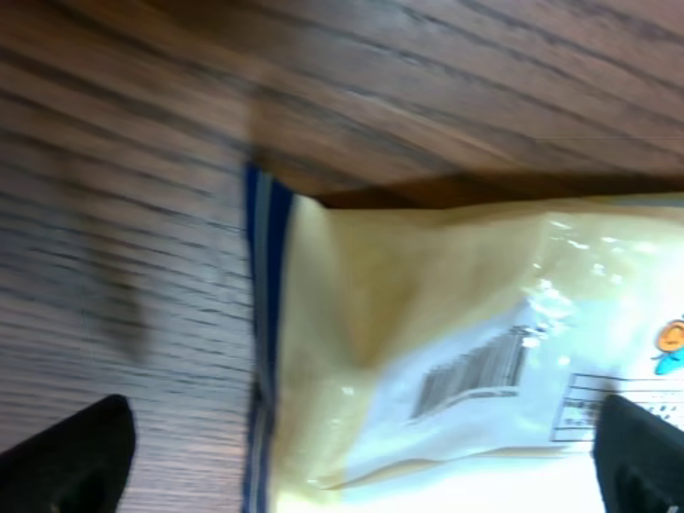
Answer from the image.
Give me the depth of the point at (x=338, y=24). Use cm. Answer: About 7.2 cm
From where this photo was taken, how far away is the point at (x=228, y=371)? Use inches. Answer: About 4.4 in
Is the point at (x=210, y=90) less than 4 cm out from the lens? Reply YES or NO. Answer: NO
